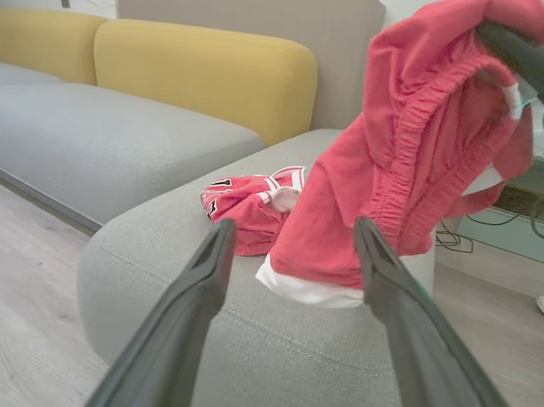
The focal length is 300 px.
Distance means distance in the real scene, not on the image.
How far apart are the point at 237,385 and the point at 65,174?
85.8 centimetres

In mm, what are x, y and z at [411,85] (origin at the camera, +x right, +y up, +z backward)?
(77, 66, -158)

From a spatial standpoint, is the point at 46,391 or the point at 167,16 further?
the point at 167,16

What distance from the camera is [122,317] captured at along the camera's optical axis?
18.67 inches

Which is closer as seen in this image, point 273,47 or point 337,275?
point 337,275

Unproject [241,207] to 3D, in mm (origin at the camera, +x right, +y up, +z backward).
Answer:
(-43, -5, -434)

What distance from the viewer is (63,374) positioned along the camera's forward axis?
64.2cm

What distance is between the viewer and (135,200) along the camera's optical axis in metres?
0.821

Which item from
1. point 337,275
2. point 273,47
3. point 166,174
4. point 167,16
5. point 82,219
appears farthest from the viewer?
point 167,16

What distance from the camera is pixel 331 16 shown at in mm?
1162

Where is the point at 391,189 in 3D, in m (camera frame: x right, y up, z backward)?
(0.072, 0.009, -0.175)

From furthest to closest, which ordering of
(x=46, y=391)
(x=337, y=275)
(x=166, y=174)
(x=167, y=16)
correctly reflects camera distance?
(x=167, y=16) → (x=166, y=174) → (x=46, y=391) → (x=337, y=275)

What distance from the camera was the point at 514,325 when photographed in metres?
0.825

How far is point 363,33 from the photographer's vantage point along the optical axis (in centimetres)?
111.6

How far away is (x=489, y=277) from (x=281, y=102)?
1007 mm

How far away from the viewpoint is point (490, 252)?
1.147 metres

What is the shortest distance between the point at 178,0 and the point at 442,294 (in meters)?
1.786

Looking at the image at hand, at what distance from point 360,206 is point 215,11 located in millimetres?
1589

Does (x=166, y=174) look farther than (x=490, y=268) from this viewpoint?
No

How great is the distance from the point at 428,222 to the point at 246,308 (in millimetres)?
281

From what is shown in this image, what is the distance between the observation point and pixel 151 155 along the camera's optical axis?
2.718ft

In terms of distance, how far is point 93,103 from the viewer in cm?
116.1

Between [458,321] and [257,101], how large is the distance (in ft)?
3.357
